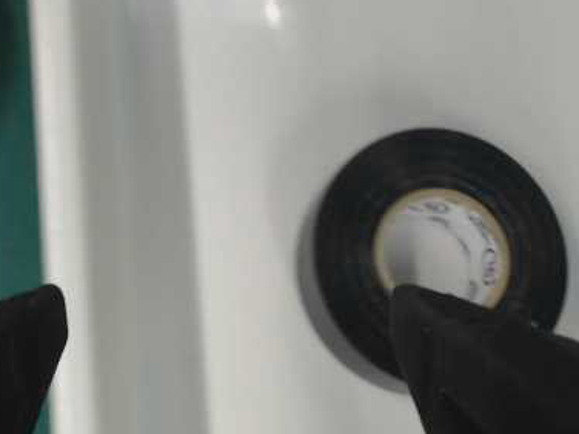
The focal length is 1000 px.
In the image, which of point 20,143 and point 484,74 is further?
point 484,74

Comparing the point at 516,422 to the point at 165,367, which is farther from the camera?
the point at 165,367

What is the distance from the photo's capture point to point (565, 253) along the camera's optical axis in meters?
0.279

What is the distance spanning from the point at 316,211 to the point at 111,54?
71mm

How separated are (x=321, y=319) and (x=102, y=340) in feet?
0.225

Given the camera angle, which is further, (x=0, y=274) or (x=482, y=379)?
(x=0, y=274)

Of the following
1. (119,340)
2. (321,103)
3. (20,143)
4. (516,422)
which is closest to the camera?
(516,422)

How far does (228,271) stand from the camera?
10.74 inches

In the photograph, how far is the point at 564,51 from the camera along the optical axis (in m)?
0.317

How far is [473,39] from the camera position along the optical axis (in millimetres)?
310

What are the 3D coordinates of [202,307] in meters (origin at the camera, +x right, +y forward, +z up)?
(-0.023, 0.269, -0.024)

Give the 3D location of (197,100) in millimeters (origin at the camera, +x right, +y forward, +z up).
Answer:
(-26, 284, 33)

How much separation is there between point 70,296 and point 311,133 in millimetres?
97

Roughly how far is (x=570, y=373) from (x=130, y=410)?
15.9 centimetres

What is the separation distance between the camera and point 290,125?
0.289m

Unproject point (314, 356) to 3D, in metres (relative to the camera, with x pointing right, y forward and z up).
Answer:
(0.007, 0.273, -0.038)

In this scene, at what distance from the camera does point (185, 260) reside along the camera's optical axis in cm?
27.1

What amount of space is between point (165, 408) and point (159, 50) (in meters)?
0.101

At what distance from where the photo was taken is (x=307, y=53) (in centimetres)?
29.6

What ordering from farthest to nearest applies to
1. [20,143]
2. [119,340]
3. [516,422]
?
1. [20,143]
2. [119,340]
3. [516,422]

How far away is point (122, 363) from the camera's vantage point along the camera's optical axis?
24.4 centimetres

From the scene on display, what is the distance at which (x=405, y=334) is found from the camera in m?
0.150

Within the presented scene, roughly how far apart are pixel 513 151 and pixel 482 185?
32 millimetres
